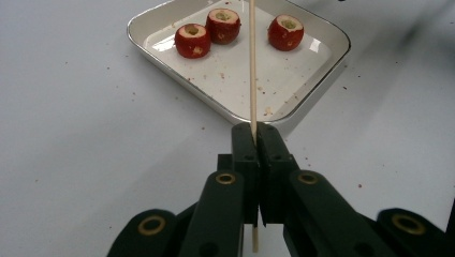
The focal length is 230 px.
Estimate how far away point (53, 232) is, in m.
0.11
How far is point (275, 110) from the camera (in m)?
0.17
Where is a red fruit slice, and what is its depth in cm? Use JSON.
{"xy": [191, 40], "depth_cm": 17.8}
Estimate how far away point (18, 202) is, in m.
0.12
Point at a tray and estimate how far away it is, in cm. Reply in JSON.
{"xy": [293, 72], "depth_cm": 19.6}
